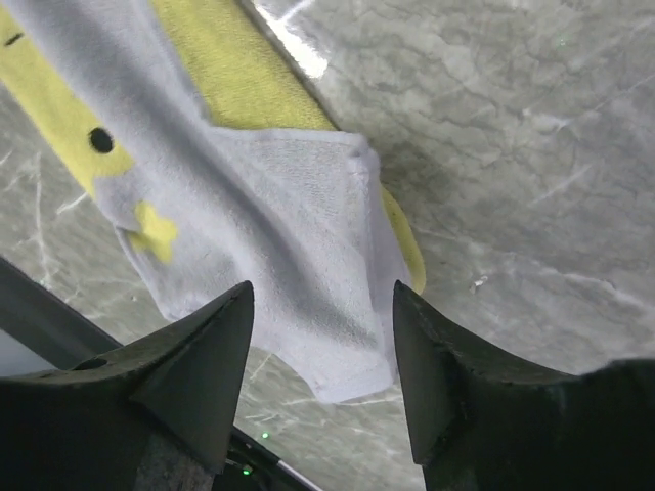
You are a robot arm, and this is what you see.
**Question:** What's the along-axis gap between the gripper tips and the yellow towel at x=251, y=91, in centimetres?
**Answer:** Around 9.6 centimetres

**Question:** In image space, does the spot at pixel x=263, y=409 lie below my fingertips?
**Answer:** Yes

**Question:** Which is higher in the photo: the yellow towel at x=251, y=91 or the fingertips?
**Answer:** The yellow towel at x=251, y=91

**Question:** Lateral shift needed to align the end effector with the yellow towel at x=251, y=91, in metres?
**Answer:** Left 0.036 metres

